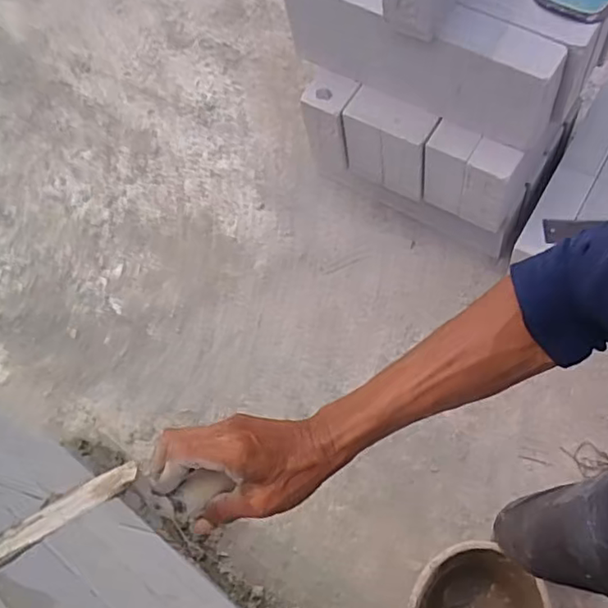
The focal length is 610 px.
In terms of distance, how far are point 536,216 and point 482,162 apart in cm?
24.7

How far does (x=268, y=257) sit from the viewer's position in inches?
71.56

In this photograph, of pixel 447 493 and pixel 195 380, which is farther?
pixel 195 380

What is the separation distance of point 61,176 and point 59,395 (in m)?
0.752

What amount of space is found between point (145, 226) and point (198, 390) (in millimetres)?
578

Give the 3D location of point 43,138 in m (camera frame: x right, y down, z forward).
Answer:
(-0.821, -0.522, 2.228)

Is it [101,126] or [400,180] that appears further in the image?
[101,126]

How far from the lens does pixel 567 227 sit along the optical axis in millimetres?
1486

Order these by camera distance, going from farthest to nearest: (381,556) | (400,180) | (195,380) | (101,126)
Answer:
(101,126)
(195,380)
(400,180)
(381,556)

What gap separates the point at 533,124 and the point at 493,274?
488 millimetres

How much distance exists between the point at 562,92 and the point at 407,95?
339mm

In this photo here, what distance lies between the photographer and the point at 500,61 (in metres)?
1.193

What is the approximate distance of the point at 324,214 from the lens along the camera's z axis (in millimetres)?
1869

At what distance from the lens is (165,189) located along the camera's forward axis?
6.593 ft

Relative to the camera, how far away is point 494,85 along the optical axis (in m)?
1.251

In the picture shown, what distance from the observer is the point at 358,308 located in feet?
5.515

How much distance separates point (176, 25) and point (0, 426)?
1719 mm

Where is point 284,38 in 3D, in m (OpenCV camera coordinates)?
(-0.050, -0.900, 2.254)

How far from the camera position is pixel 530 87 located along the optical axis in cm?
120.0

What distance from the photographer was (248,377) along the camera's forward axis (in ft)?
5.336

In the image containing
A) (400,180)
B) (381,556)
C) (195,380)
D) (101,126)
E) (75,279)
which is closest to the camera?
(381,556)

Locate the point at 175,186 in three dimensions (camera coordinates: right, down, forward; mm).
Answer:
(-376, -347, 2006)
